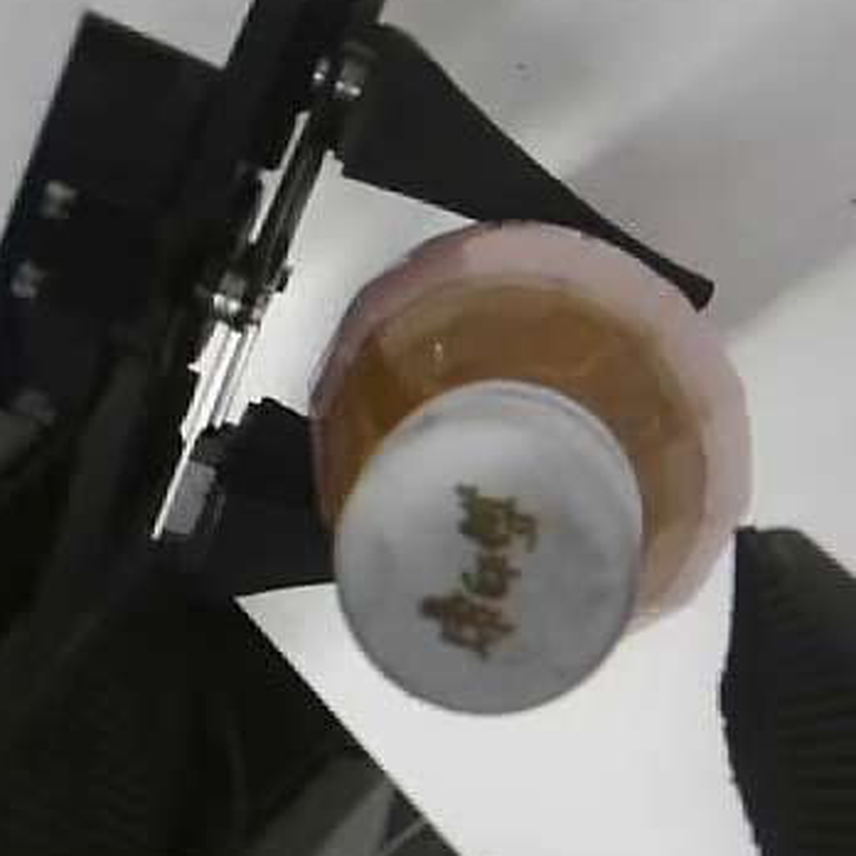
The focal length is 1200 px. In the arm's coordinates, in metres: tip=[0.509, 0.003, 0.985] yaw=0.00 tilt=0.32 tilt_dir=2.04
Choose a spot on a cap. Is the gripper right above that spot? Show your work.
Cap: at (488, 549)
Where the gripper would land: (456, 624)
Offset right in the picture: about 0.004 m
Offset up in the picture: about 0.011 m
Picture right, in the arm's axes = (cos(yaw), sin(yaw)) = (cos(0.00), sin(0.00)) = (1.000, 0.000)
Picture up, in the arm's axes = (-sin(yaw), cos(yaw)) = (0.000, 1.000)
Move = offset right * picture right + offset up * picture up = 0.004 * (1.000, 0.000) + 0.011 * (0.000, 1.000) = (0.004, 0.011) m
New position = tip + move = (0.509, 0.003) + (0.004, 0.011) = (0.513, 0.014) m
Distance to move = sqrt(0.004^2 + 0.011^2) = 0.012 m
Lined up (within 0.02 m)? 0.012 < 0.02, so yes
